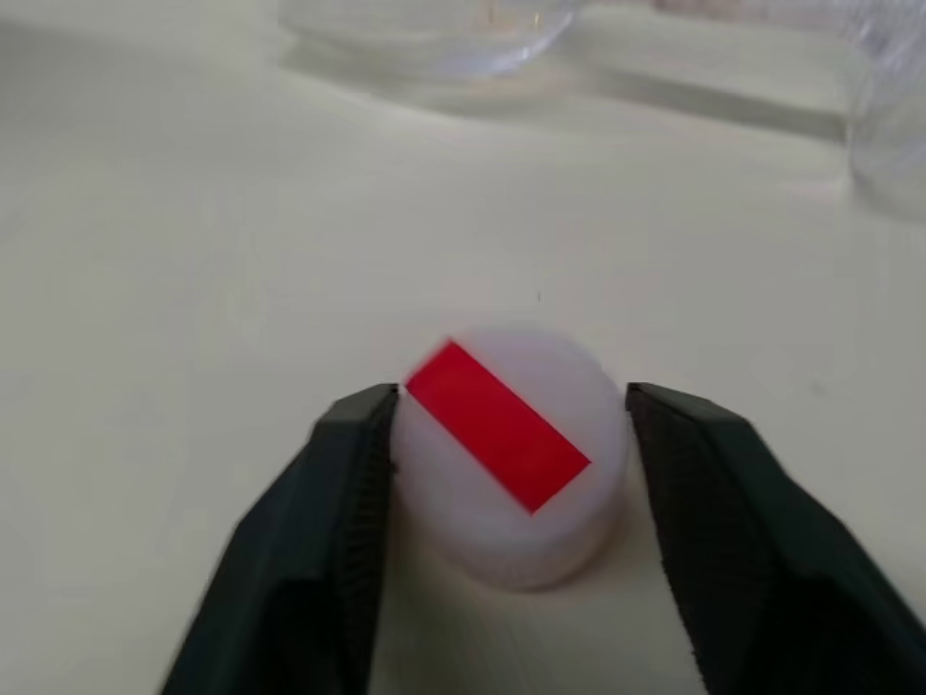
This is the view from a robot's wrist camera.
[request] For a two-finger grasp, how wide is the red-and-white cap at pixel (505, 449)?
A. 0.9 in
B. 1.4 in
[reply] B
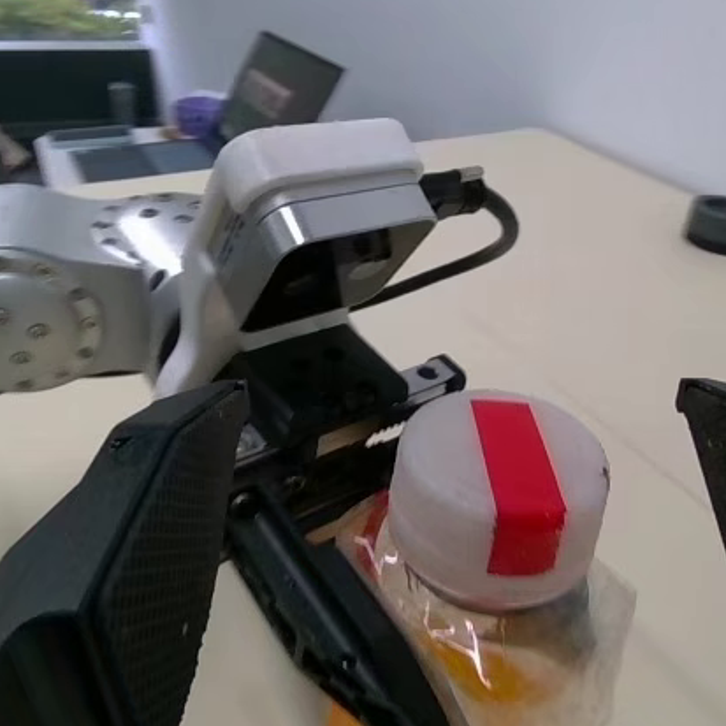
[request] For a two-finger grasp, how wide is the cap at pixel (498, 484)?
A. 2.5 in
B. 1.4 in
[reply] B
